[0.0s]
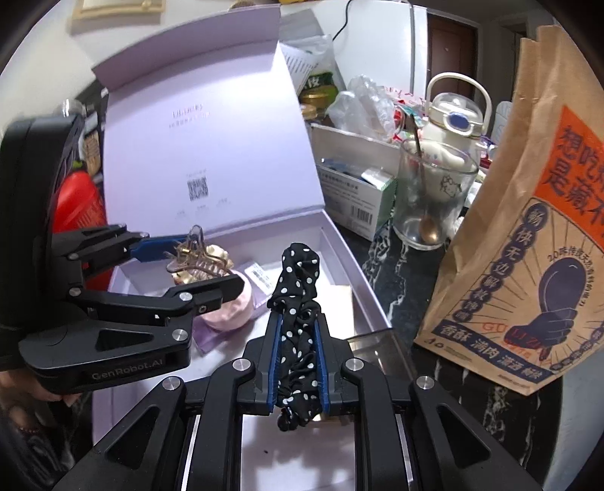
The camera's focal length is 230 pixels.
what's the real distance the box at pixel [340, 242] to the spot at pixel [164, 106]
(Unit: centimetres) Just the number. 22.9
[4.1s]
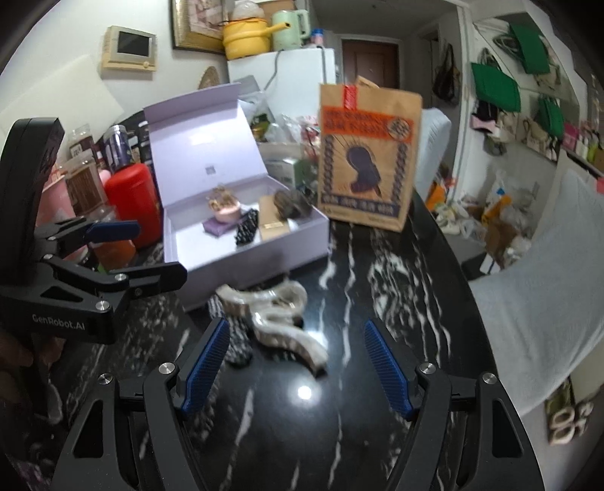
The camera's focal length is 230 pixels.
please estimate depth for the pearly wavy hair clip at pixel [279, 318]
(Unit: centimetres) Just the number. 21.7
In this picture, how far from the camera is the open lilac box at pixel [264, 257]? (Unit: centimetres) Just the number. 29.1
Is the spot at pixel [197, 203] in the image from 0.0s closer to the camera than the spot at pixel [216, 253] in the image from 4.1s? Yes
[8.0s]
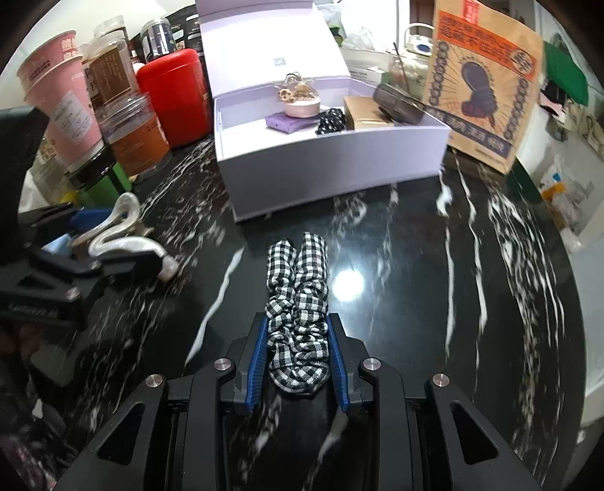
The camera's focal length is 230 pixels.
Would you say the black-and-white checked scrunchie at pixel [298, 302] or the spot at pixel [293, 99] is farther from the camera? spot at pixel [293, 99]
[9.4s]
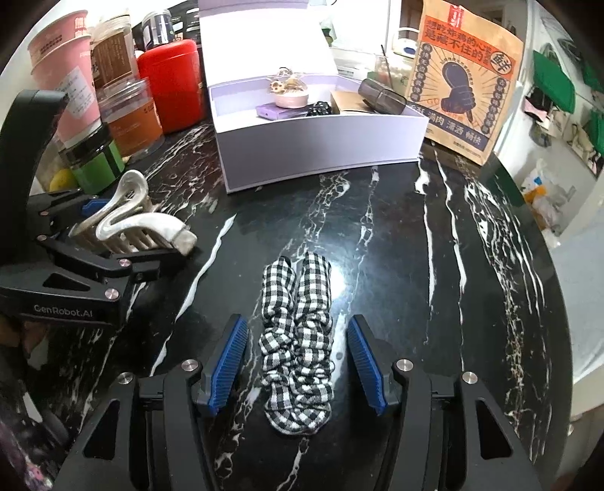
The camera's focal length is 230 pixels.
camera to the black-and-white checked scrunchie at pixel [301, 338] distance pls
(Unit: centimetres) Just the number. 9.9
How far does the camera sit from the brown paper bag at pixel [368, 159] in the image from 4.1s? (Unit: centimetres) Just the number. 32.2
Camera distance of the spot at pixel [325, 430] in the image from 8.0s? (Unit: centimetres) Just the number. 9.7
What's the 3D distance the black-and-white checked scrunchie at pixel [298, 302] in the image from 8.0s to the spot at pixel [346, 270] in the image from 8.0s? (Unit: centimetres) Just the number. 5.3
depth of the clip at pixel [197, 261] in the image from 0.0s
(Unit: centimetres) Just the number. 14.8
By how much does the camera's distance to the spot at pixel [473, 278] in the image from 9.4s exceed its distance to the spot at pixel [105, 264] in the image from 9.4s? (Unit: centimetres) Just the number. 5.3
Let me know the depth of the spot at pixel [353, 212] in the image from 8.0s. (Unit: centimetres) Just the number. 18.5
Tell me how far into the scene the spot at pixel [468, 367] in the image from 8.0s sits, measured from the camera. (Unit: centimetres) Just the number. 10.4
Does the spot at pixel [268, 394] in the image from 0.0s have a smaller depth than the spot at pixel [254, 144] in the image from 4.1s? Yes
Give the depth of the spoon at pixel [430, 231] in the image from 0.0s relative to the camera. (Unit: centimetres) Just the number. 22.8
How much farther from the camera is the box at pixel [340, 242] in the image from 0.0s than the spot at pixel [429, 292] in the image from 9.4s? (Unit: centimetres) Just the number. 4.9
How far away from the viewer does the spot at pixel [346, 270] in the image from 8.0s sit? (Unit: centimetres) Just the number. 15.4
